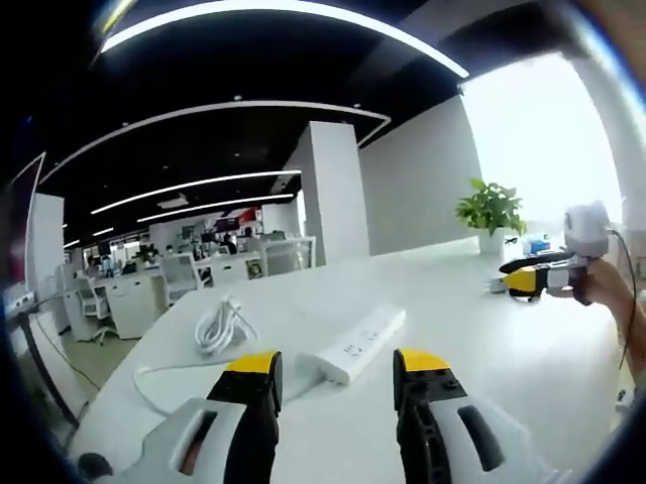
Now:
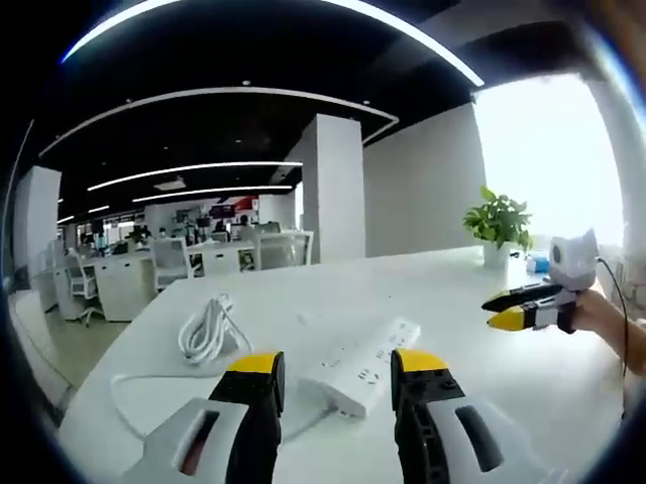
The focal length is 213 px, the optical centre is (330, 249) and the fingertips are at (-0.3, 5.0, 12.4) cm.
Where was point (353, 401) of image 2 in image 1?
[340, 370]
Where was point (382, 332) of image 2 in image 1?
[370, 315]
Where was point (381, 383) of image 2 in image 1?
[364, 356]
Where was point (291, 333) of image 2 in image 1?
[293, 324]
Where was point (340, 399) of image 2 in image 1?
[329, 371]
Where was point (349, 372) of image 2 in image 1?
[337, 347]
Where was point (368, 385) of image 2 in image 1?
[353, 357]
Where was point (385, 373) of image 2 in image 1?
[369, 348]
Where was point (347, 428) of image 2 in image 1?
[334, 392]
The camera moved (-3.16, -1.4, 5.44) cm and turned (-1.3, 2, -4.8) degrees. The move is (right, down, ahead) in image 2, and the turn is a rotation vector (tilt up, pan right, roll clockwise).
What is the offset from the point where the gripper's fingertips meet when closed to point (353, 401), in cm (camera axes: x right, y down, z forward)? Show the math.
Match in image 1: (340, 370)
Lens distortion: too large to triangulate
Depth by eye ≈ 17.4 cm
Right of the camera ≈ 2.4 cm
Down from the camera ≈ 15.4 cm
Offset = (right, down, depth) − fingertips = (2.4, 15.4, 17.4) − (-0.3, 5.0, 12.4) = (2.7, 10.4, 5.0) cm
Between the fingers? no
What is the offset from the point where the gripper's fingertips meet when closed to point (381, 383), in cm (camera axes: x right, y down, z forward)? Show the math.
Match in image 1: (364, 356)
Lens distortion: too large to triangulate
Depth by eye ≈ 20.4 cm
Right of the camera ≈ 5.8 cm
Down from the camera ≈ 15.4 cm
Offset = (right, down, depth) − fingertips = (5.8, 15.4, 20.4) − (-0.3, 5.0, 12.4) = (6.1, 10.4, 8.0) cm
Between the fingers? no
